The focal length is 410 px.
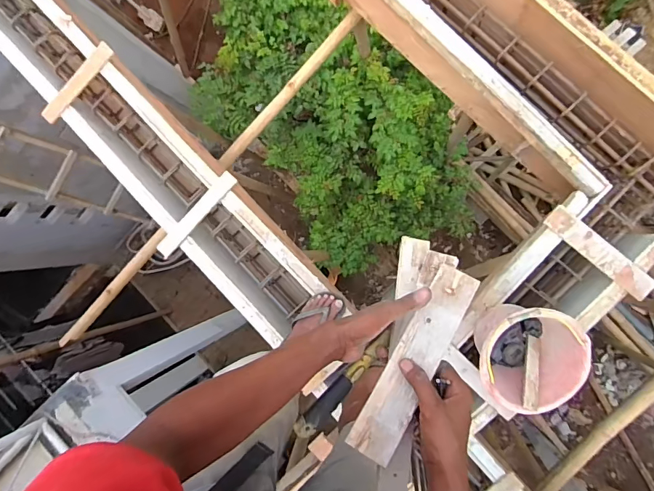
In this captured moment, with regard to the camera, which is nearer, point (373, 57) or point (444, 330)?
point (444, 330)

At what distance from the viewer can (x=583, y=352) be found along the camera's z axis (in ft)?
3.395

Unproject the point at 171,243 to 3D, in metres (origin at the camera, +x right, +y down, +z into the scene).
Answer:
(-0.524, -0.006, 1.398)

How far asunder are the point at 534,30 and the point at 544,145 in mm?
332

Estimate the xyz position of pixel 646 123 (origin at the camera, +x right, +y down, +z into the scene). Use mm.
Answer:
(912, -350, 1182)

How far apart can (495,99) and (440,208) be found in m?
1.376

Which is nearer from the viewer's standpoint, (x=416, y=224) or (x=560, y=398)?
(x=560, y=398)

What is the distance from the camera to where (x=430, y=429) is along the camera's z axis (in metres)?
0.485

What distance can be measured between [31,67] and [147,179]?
556mm

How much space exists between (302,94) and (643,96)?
1657 millimetres

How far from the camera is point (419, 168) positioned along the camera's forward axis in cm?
224.1

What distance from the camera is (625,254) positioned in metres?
1.168

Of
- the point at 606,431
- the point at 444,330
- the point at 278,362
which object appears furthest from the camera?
the point at 606,431

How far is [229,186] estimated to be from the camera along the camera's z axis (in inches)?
54.80

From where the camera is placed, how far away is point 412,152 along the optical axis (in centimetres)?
225.4

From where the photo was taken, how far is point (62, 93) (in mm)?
1407

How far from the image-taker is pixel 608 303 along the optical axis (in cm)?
117.0

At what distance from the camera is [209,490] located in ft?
1.780

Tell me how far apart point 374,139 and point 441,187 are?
0.571 m

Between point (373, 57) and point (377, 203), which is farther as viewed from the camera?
point (377, 203)

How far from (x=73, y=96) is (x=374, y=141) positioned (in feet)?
4.829

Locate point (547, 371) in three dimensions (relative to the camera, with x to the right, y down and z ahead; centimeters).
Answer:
(61.2, 35.0, 114.9)

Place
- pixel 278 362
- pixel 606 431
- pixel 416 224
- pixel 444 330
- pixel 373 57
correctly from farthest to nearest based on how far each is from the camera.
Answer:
pixel 416 224 > pixel 373 57 > pixel 606 431 > pixel 444 330 > pixel 278 362
